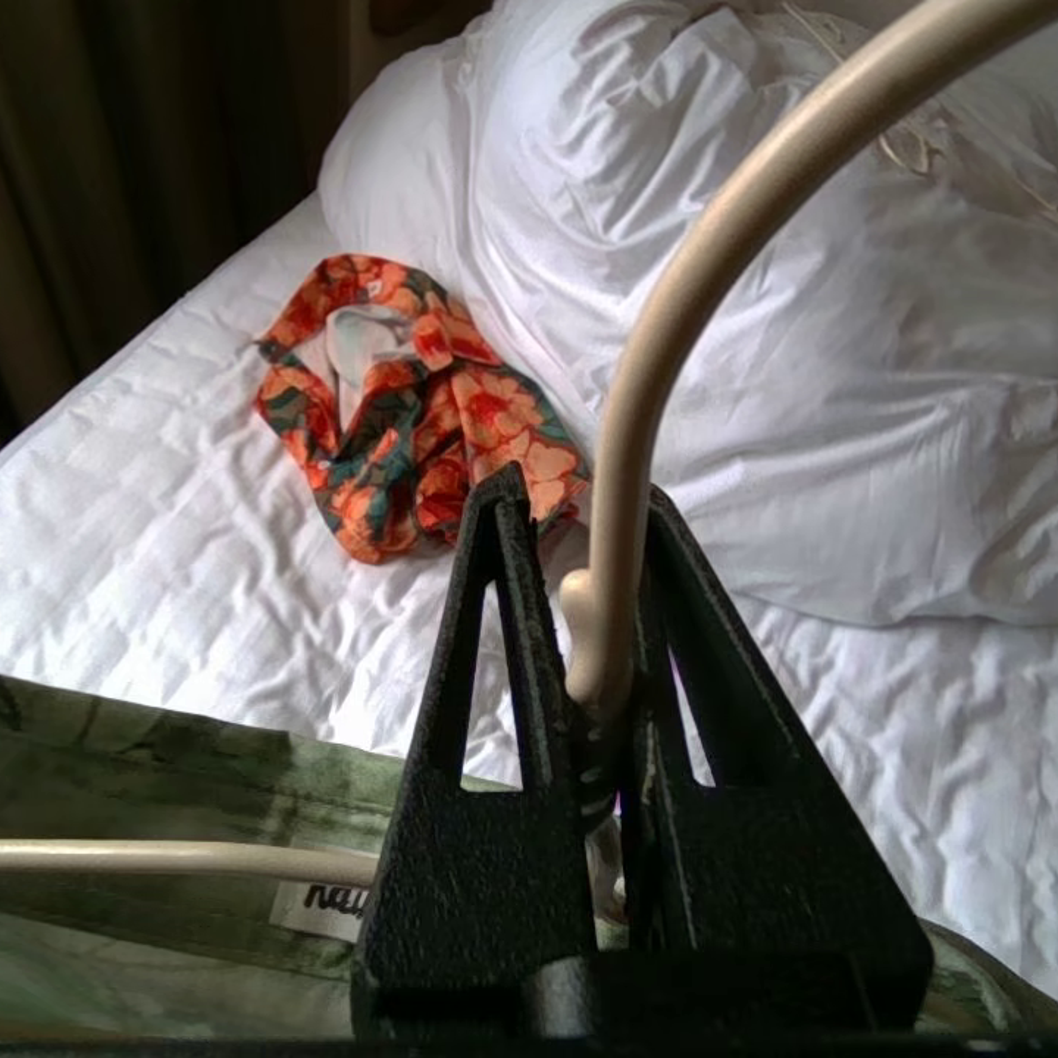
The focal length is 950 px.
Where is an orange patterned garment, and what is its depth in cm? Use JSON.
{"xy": [418, 410], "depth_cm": 86.8}
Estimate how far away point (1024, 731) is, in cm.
79.5
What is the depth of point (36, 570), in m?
0.85
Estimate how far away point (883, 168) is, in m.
0.78
